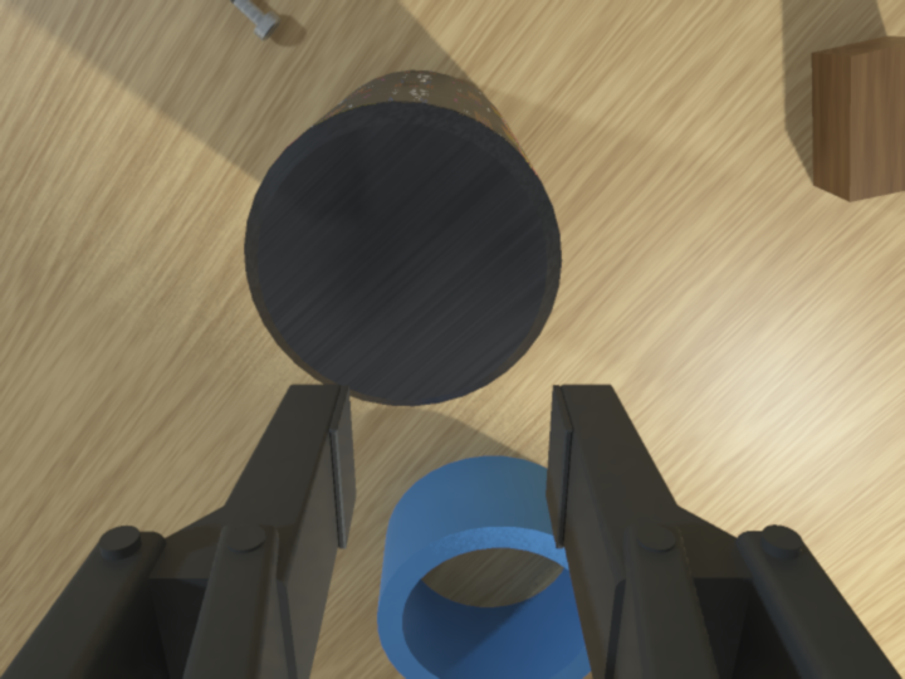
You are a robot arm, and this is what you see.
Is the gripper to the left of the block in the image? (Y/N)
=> Y
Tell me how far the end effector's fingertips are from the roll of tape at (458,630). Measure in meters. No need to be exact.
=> About 0.23 metres from the roll of tape.
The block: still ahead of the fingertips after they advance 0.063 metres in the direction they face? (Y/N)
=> Y
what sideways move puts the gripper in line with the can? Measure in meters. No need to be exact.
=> Roughly 0.01 metres to the left for the can.
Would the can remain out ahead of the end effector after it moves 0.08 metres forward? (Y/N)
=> N
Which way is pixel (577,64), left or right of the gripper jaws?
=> Looks like right.
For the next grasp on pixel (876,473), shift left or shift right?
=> Hmm, right.
